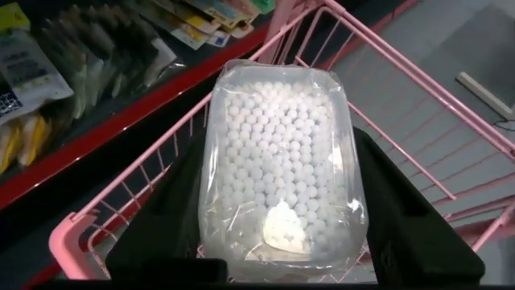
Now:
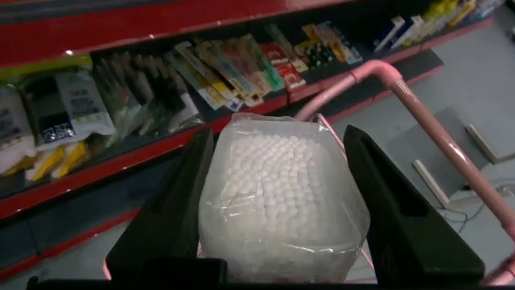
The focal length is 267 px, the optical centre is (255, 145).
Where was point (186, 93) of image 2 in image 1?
[157, 39]
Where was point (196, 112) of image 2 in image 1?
[174, 57]
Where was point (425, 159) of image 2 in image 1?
[473, 70]
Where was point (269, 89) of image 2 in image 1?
[258, 11]
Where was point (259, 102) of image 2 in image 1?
[249, 31]
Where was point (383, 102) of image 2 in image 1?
[406, 16]
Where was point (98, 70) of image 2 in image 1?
[45, 33]
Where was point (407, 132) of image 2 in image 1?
[444, 43]
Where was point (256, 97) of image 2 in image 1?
[243, 24]
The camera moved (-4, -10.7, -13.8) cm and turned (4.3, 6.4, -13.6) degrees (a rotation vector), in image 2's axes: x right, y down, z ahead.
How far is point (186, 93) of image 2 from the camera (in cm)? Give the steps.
Same point in image 1: (157, 39)
Lens distortion: small
With the camera's turn undone = (157, 39) rotated by (-4.3, -6.4, 13.6) degrees = (152, 34)
Disparity in y = 34 − 93 = -59 px
Pixels from centre = 34 − 145 = -111 px
Depth = (focal length × move down − pixels from centre × move ahead) ÷ disparity = (267 × (-10.7) − (-111) × (-13.8)) ÷ (-59) = (-2856.9 − 1531.8) ÷ (-59) = -4388.7 ÷ (-59) = 74.4 cm
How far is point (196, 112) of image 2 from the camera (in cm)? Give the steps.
Same point in image 1: (174, 57)
Lens distortion: small
With the camera's turn undone = (174, 57) rotated by (-4.3, -6.4, 13.6) degrees = (164, 56)
Disparity in y = 56 − 112 = -56 px
Pixels from centre = 56 − 145 = -89 px
Depth = (focal length × move down − pixels from centre × move ahead) ÷ disparity = (267 × (-10.7) − (-89) × (-13.8)) ÷ (-56) = (-2856.9 − 1228.2) ÷ (-56) = -4085.1 ÷ (-56) = 72.9 cm
